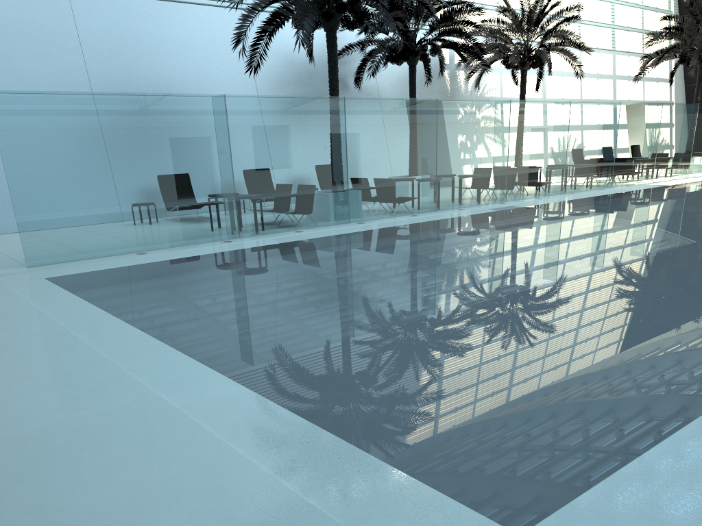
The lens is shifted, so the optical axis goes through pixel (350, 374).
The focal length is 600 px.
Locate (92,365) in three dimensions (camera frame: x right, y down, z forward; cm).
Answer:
(-216, -7, 501)

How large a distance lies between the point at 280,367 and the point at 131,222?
23.5ft

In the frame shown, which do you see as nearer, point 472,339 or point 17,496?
point 17,496

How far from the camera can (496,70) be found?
25117 mm

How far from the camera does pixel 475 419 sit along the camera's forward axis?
3.83m

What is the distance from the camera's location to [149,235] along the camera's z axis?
1091cm

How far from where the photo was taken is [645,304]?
626 centimetres

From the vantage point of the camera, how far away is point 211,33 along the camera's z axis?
1755cm

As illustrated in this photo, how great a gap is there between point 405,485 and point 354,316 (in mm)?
3396

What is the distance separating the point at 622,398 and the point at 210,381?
2994mm

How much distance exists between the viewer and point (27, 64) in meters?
14.7

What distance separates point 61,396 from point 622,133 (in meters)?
20.7

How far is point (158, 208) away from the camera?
10876mm

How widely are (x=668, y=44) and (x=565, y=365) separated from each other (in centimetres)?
3802

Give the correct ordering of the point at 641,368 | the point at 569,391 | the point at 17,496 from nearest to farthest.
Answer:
the point at 17,496 < the point at 569,391 < the point at 641,368

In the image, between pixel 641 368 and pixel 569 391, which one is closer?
pixel 569 391

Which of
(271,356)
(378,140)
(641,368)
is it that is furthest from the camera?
(378,140)

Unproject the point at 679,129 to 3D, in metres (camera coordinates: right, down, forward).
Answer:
(12.11, -9.03, 22.07)

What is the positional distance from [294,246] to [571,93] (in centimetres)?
2354

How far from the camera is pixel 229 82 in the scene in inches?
707

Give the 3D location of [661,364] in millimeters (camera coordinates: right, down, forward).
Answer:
(2401, -78, 4615)

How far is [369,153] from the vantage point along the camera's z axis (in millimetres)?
13527

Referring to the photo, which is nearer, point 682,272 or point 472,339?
point 472,339
